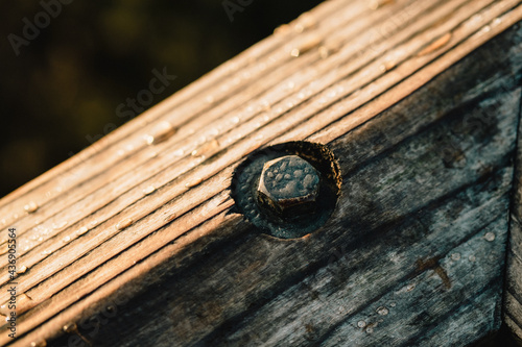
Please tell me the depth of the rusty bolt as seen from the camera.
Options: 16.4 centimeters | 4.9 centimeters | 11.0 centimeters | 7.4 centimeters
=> 16.4 centimeters
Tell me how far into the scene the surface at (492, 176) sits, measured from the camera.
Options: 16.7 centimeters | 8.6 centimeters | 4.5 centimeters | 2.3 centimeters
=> 16.7 centimeters
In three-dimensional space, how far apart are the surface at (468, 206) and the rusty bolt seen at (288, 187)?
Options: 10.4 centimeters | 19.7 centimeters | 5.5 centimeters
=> 5.5 centimeters
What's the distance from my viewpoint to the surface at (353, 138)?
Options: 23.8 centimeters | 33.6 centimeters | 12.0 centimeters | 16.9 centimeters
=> 16.9 centimeters
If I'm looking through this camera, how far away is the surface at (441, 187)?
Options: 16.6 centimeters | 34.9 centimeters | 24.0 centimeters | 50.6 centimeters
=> 16.6 centimeters
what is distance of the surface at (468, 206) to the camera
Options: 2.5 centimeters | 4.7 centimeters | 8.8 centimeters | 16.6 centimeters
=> 16.6 centimeters
